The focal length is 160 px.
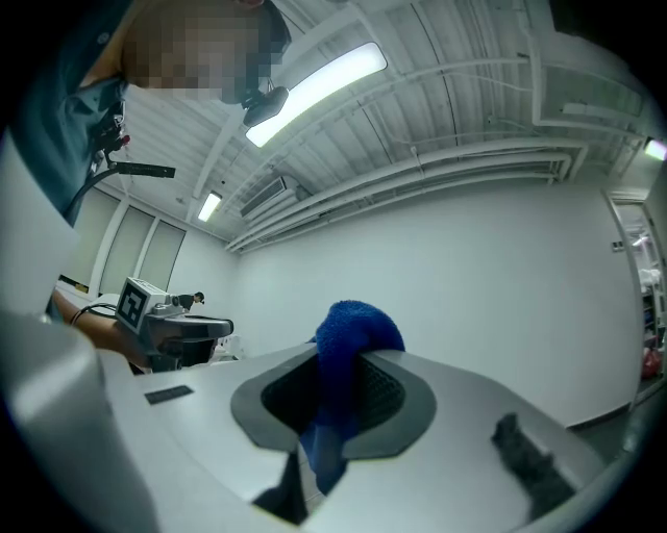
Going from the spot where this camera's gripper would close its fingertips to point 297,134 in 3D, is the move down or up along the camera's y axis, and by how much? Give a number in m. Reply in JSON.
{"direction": "up", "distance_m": 1.145}

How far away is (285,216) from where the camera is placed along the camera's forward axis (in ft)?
6.468

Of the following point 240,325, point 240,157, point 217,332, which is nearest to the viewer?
point 217,332

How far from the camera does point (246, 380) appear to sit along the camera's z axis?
2.45 inches

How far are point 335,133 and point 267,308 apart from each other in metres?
2.469

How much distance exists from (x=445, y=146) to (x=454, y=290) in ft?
4.401

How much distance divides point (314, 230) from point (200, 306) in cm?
298.5

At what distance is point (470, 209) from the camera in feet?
3.635

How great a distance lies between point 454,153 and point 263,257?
3.209 metres

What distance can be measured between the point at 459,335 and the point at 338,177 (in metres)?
1.967

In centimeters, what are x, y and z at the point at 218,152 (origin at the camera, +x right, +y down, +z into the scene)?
(-123.9, -120.7, 119.7)

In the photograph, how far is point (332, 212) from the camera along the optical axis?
2.015 metres

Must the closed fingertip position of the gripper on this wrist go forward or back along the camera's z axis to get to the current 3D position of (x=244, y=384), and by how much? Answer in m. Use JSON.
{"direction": "back", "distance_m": 0.047}

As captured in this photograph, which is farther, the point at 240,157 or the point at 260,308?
the point at 260,308

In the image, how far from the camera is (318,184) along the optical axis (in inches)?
72.94

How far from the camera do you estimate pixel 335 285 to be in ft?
5.633

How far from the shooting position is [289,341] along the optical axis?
184.1 centimetres

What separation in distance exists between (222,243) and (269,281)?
2.017 metres

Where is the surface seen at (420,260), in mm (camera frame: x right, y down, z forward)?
(729, -57, 1270)

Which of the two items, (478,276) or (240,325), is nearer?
(478,276)

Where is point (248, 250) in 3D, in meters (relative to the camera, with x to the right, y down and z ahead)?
(-2.027, -0.391, 3.338)

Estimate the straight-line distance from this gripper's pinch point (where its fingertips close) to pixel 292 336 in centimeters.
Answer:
199.4

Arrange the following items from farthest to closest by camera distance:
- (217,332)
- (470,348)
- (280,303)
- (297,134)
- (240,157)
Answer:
(280,303), (240,157), (297,134), (470,348), (217,332)

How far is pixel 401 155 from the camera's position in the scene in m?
1.335

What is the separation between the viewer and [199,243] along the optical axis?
9.432ft

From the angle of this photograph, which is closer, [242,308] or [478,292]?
[478,292]

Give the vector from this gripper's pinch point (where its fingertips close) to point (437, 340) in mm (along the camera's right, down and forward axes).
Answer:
(755, 495, 883)
